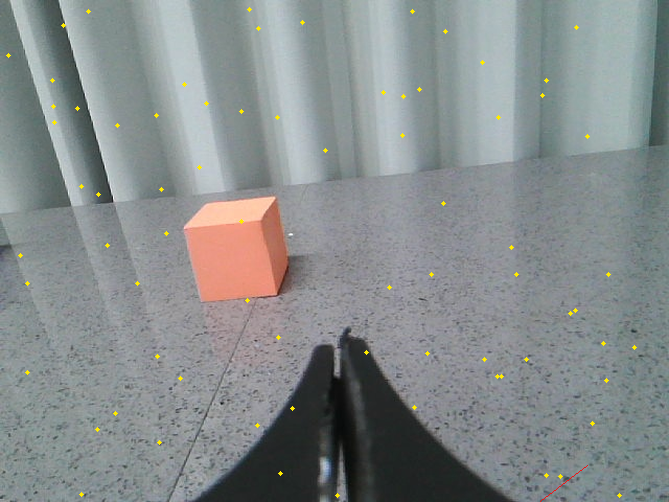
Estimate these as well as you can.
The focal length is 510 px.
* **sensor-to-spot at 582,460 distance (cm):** 21.6
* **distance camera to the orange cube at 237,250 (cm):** 38.3
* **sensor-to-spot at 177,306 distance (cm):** 39.8
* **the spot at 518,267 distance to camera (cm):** 38.8
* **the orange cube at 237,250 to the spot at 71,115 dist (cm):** 47.1
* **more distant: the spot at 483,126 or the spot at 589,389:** spot at 483,126
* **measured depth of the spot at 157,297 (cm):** 41.9
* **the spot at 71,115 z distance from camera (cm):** 71.2
